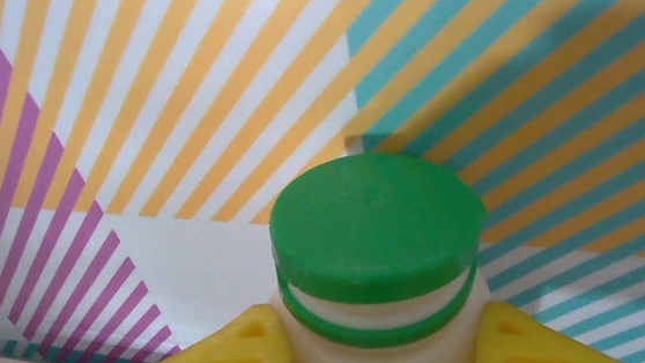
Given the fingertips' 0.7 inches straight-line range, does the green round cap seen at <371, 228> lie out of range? Yes
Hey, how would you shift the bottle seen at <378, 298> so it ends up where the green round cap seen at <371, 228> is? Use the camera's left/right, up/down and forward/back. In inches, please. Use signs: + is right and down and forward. +0.0, -0.4, +0.3
